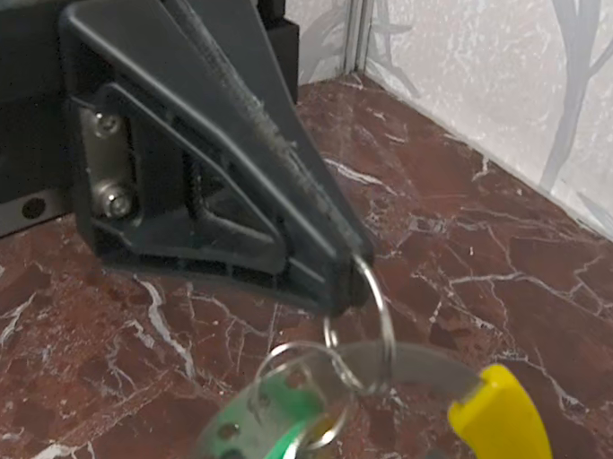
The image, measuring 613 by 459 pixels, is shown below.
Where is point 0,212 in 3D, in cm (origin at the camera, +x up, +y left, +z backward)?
(0.5, 7.8, -15.8)

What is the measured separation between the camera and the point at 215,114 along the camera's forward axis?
12.1 cm

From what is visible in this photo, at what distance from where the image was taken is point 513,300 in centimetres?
60.4

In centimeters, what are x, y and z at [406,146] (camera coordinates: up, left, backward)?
(10.7, -13.4, -80.6)

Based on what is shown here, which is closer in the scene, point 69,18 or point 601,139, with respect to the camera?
point 69,18

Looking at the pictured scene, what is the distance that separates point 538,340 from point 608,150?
264 millimetres

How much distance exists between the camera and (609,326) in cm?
58.9

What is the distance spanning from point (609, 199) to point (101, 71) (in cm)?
71.4

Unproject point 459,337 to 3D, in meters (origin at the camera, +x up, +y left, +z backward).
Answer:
(-0.088, -0.138, -0.565)

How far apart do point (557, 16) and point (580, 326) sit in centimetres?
34.6

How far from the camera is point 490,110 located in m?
0.824

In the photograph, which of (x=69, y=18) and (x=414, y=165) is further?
(x=414, y=165)

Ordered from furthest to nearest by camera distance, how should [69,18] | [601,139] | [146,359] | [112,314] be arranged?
[601,139]
[112,314]
[146,359]
[69,18]

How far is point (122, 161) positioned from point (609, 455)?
1.551 ft

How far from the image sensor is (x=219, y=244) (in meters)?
0.137

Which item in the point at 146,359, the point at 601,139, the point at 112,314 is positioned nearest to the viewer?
the point at 146,359

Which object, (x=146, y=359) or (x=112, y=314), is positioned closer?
(x=146, y=359)

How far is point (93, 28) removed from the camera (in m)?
0.125

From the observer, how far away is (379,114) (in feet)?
2.857

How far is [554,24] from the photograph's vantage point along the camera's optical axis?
2.307ft

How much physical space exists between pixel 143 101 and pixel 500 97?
75.3 cm

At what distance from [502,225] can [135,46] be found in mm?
627

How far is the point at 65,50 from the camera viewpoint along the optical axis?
13.1cm
